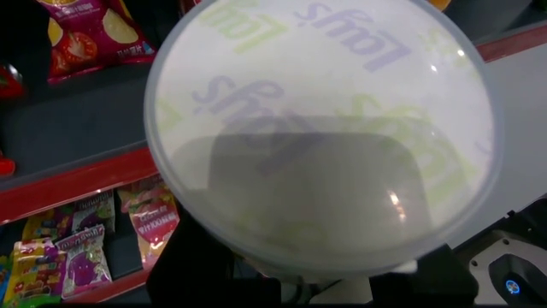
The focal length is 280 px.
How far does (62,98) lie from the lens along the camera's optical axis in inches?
16.09

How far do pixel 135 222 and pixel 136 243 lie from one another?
54 millimetres

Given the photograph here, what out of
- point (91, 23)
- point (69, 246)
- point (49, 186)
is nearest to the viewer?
point (49, 186)

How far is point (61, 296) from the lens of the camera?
60.6 centimetres

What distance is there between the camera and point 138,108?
0.391 m

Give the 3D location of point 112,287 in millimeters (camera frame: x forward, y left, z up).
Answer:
(632, 370, -299)

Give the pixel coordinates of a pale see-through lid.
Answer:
(320,137)

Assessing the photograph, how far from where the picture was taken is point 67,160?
0.337 metres

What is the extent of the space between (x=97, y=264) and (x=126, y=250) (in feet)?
0.207

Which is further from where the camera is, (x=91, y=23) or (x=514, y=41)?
(x=514, y=41)

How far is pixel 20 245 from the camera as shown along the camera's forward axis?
2.152ft

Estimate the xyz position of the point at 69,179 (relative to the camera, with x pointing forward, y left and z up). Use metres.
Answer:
(0.325, 0.241, -0.026)

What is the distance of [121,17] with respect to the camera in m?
0.424

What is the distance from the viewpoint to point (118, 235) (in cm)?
68.8

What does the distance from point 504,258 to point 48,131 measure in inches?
23.89

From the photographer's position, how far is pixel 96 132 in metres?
0.364

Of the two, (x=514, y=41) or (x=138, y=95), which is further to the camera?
(x=514, y=41)

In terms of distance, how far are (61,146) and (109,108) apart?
0.080 m
